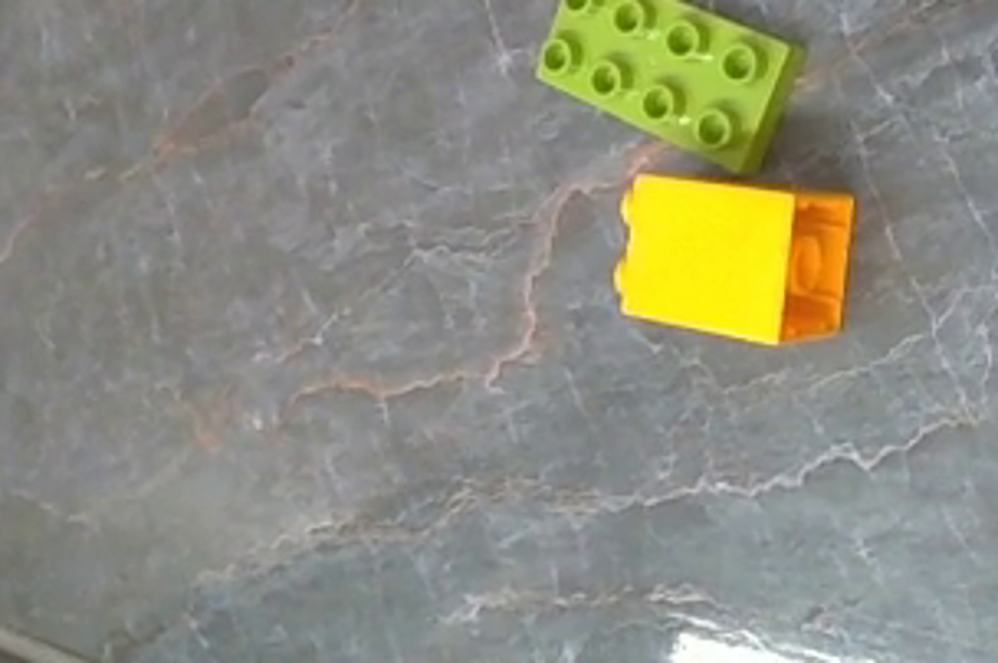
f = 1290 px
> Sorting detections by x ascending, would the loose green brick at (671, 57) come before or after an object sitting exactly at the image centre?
after
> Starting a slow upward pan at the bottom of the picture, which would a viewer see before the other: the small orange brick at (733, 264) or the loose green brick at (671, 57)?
the small orange brick
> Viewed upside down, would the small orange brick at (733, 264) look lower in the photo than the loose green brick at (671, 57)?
no
